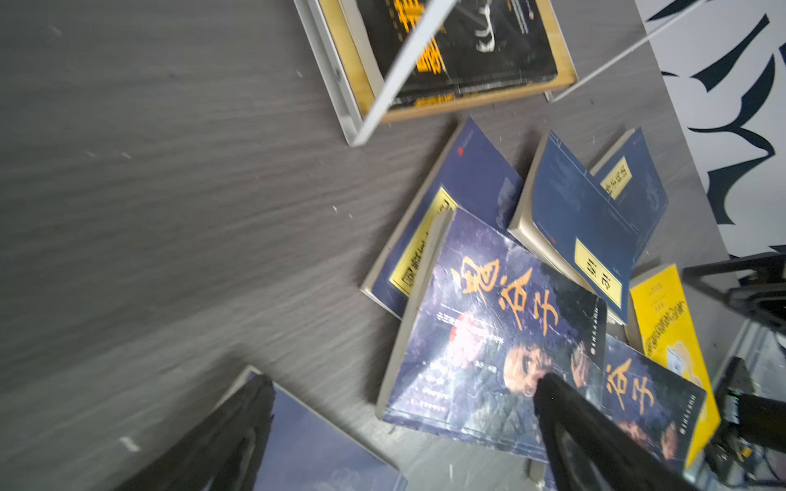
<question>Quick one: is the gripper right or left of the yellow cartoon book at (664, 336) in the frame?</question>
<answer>left</answer>
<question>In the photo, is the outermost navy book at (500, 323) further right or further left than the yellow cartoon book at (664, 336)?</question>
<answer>left</answer>
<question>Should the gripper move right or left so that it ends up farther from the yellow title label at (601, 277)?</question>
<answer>left</answer>
